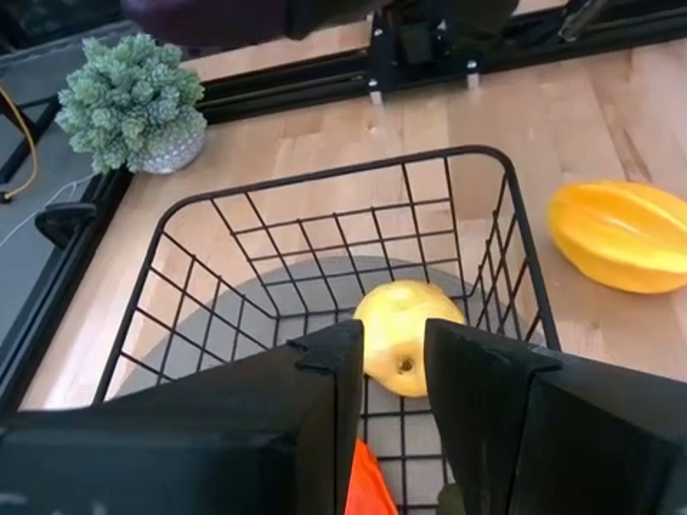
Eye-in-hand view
Straight-line distance, the carrot located at (371, 484) to the yellow fruit located at (407, 322): 0.094 meters.
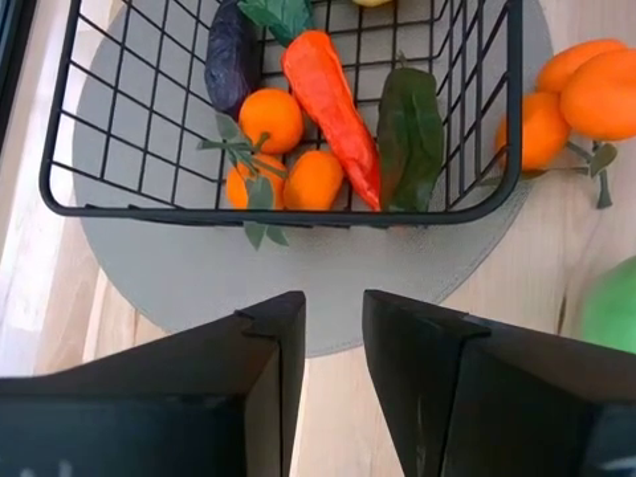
Straight-line distance, the spot at pixel (89, 142) to the spot at pixel (374, 37): 0.251 meters.
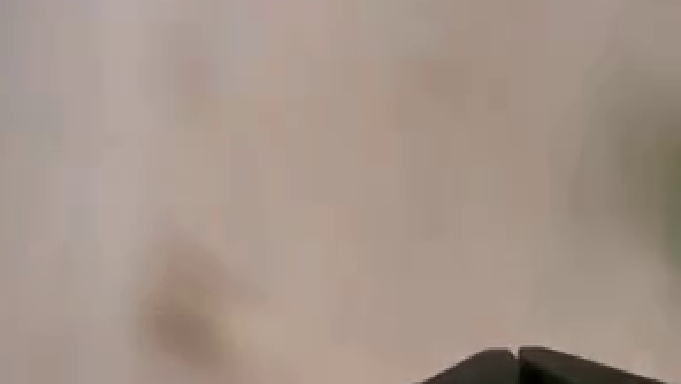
Straight-line distance, the spot at pixel (123, 228) to the spot at pixel (594, 17): 0.177 meters.
